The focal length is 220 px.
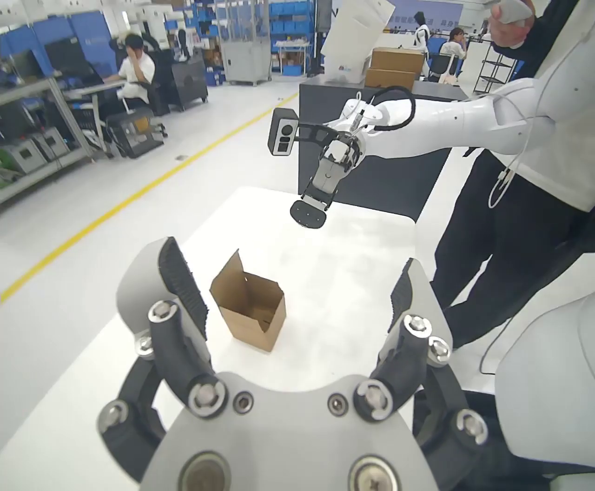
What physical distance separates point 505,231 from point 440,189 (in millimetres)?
1741

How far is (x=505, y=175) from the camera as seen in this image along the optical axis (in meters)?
0.53

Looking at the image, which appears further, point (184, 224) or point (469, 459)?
point (184, 224)

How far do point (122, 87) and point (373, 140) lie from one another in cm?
341.8

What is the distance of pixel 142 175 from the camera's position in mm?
2243

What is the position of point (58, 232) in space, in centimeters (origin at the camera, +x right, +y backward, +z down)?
(-184.8, -165.5, -12.9)

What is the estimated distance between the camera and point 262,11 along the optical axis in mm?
4473

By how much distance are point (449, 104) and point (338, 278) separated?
40.3cm

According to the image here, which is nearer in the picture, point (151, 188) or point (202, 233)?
point (202, 233)

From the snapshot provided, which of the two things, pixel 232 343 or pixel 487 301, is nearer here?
pixel 232 343

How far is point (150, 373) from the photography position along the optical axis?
7.2 centimetres

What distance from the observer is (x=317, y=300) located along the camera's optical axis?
481 mm

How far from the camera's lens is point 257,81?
5.24 metres

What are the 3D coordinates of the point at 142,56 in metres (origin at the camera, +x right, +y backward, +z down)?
(-1.775, -2.474, -2.302)

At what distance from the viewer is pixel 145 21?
115.58 inches

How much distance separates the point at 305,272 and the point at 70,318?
145.3 cm

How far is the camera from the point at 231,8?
4.35 meters
